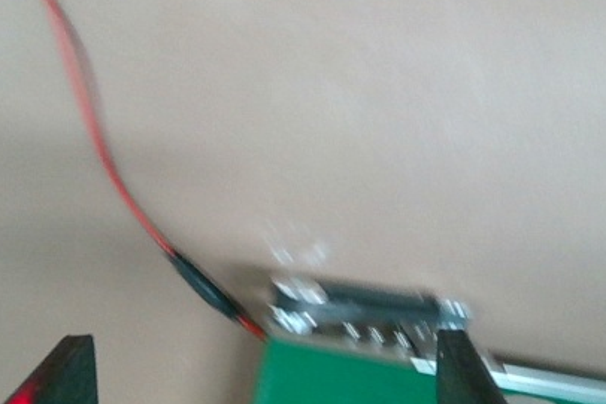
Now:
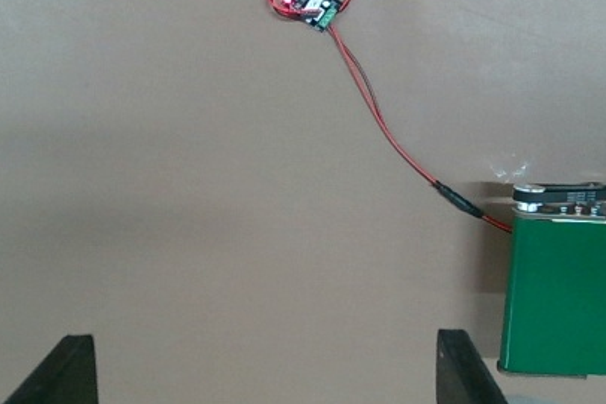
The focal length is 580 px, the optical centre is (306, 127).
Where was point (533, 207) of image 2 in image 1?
[302, 325]
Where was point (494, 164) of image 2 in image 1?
[272, 238]
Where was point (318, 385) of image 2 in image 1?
out of view
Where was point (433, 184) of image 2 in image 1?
[168, 254]
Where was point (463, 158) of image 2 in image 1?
[225, 221]
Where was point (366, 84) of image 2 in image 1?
[85, 74]
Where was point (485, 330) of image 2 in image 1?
out of view
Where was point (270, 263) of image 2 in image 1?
out of view
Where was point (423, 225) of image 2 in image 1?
[144, 319]
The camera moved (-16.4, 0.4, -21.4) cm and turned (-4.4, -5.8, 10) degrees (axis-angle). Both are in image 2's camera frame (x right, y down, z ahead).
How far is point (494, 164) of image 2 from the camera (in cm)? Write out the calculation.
In image 1: (272, 238)
Lens distortion: small
With the camera's turn undone = (272, 238) rotated by (4.4, 5.8, -10) degrees = (346, 192)
Shift in x = 346 - 494 = -148 px
Pixels from centre = 346 - 306 = 40 px
Depth = (focal length * move right - pixels from centre * move ahead) / shift = (580 * (-16.4) - 40 * (-21.4)) / (-148) = (-9512 - (-856)) / (-148) = -8656 / (-148) = 58.5 cm
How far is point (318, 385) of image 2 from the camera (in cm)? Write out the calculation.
In image 1: out of view, so can't triangulate
Depth by eye ≈ 61.2 cm
